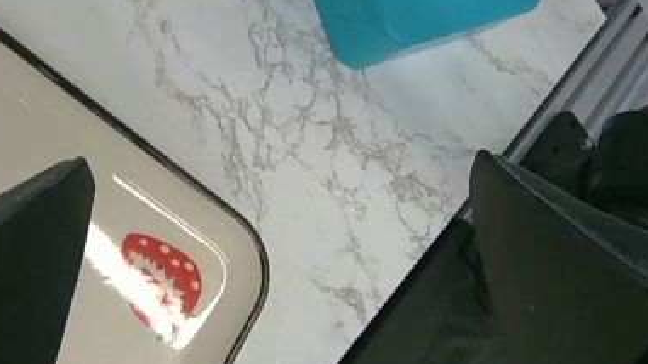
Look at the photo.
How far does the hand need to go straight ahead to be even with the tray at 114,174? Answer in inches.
5.4

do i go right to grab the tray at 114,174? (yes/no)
No.

